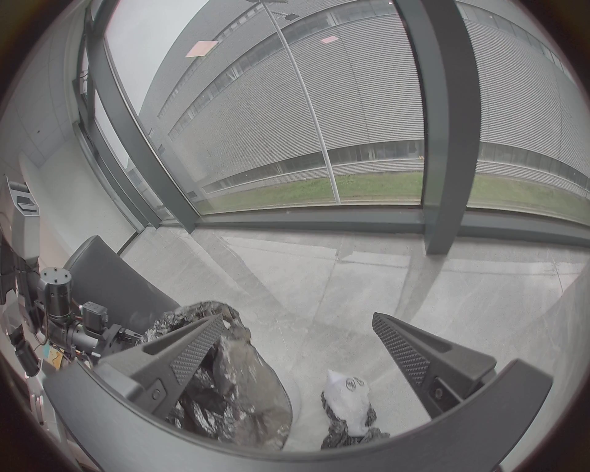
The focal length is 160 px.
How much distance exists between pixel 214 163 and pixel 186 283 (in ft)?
2.042

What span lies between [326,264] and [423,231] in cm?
33.3

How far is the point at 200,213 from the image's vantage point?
116.5cm

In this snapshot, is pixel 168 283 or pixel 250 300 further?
pixel 168 283

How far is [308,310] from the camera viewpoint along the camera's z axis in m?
0.412

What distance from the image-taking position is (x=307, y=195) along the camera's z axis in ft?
2.092

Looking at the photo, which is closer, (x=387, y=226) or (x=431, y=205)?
(x=431, y=205)

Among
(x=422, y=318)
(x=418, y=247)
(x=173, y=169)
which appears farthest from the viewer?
(x=173, y=169)

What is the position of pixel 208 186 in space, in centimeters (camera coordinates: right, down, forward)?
(-52.3, -30.0, 86.9)

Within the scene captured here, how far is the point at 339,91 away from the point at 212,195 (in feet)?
2.851

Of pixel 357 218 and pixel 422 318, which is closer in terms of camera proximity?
pixel 422 318

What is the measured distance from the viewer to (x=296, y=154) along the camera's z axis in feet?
1.770

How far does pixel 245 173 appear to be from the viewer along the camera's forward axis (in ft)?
2.253

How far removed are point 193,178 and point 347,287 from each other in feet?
3.392

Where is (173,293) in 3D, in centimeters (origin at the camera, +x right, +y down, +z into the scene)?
(-62.9, 29.6, 68.0)

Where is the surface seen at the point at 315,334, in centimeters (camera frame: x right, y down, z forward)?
(5.2, 24.1, 35.5)

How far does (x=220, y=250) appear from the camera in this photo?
803mm

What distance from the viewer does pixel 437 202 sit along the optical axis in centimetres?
29.7

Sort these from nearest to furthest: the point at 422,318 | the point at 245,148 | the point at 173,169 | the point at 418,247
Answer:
1. the point at 422,318
2. the point at 418,247
3. the point at 245,148
4. the point at 173,169

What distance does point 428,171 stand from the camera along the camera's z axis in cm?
33.8

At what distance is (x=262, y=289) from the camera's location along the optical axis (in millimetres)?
520

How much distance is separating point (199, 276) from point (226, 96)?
2.581ft

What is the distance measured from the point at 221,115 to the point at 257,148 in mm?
212
